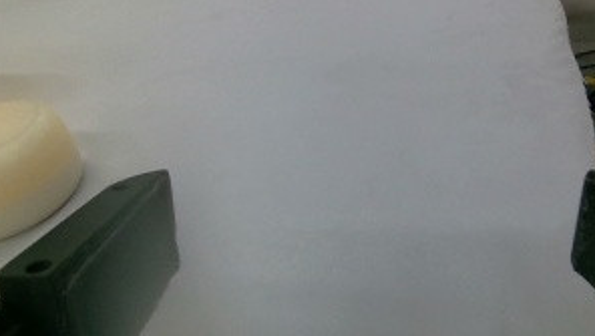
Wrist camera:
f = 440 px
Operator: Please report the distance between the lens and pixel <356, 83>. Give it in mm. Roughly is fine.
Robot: That's 246 mm.
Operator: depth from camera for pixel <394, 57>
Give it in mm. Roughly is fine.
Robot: Around 263 mm.
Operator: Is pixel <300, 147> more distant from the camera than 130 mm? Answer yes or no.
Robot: Yes
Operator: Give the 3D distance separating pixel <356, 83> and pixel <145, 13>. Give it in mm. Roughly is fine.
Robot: Roughly 240 mm in a straight line.
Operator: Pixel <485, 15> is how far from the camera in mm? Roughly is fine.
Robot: Pixel <485, 15> sits about 285 mm away.
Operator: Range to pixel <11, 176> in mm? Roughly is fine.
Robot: 182 mm.
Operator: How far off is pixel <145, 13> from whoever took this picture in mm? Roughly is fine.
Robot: The depth is 393 mm.
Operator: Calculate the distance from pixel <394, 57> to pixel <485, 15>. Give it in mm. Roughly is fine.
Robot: It comes to 80 mm.
